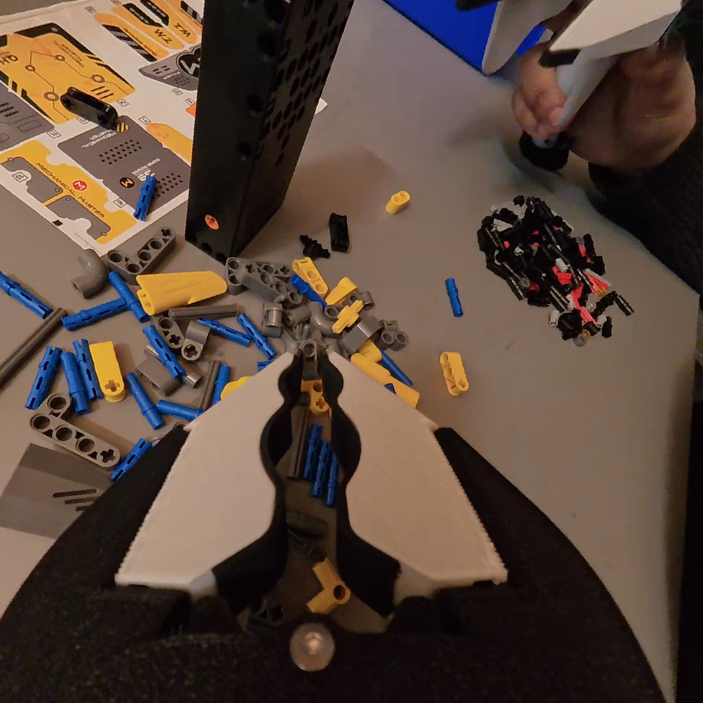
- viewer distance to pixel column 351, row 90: 11.9 inches
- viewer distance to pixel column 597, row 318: 11.6 inches
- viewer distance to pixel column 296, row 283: 7.3 inches
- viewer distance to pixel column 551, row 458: 8.7 inches
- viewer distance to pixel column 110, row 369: 5.5 inches
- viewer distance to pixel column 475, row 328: 9.6 inches
